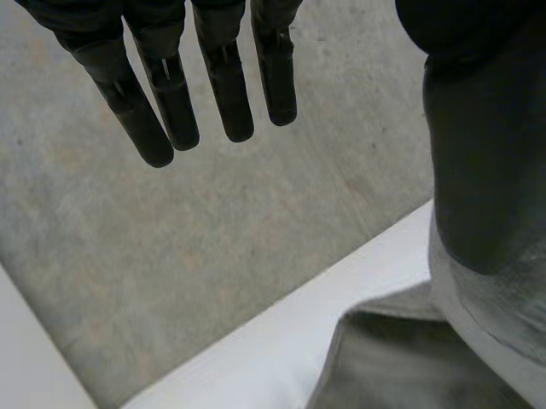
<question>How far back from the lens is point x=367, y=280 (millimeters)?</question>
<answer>483 mm</answer>
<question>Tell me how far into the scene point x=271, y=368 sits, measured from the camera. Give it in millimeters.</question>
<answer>403 mm</answer>
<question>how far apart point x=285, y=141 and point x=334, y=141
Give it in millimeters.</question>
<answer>96 mm</answer>
